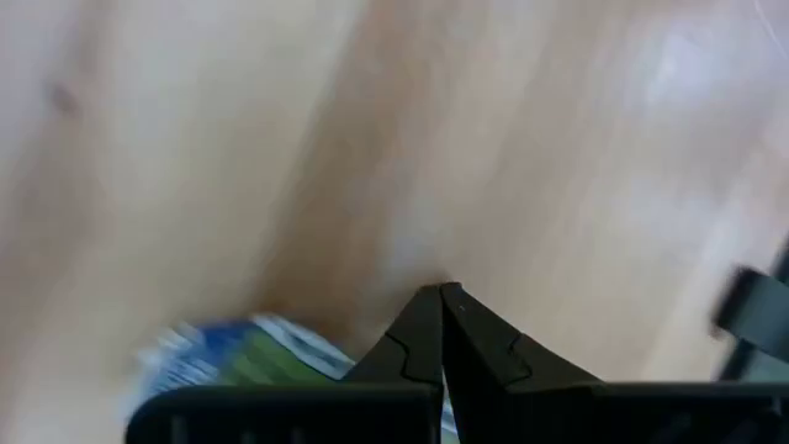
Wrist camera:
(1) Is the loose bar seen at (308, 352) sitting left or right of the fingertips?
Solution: Hmm, left.
